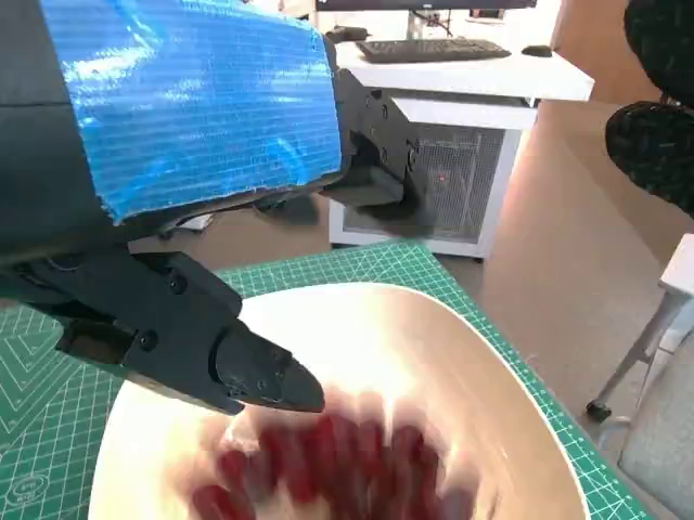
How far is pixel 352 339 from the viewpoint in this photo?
1.097 feet

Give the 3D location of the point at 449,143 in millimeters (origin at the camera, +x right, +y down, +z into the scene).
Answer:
(359, -413, 1467)

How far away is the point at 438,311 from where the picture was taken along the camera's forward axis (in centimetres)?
30.9

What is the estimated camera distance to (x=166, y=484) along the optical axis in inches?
9.08

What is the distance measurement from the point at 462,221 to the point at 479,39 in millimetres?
639

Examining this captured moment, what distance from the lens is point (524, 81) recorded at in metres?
1.14

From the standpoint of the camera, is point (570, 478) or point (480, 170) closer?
point (570, 478)

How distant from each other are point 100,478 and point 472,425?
0.696 feet

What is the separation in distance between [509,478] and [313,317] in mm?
169

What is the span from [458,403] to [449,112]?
1.09 metres

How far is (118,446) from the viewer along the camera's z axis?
0.21 meters

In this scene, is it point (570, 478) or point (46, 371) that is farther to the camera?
point (46, 371)

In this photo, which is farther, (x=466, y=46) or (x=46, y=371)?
(x=466, y=46)

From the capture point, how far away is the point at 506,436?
0.26 metres

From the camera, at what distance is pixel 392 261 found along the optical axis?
0.47 meters

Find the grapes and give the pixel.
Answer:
(326,460)

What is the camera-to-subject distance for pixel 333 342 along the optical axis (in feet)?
1.10

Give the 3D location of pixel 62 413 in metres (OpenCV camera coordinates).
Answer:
(-0.198, 0.105, 0.294)
